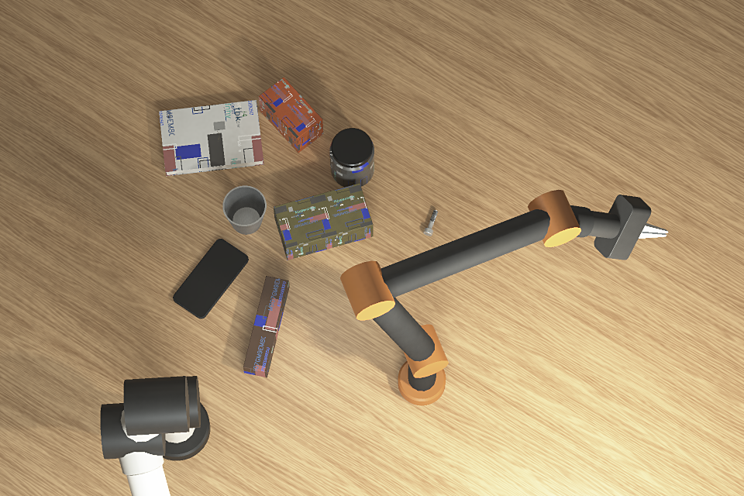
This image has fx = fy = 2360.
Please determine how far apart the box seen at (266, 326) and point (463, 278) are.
0.41m

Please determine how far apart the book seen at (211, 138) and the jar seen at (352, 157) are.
0.31m

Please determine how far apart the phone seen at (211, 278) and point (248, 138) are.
0.31m

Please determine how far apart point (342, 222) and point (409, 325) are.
0.52m

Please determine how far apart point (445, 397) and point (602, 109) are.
0.70m

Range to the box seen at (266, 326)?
4.59m

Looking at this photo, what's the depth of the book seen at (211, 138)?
4.76m

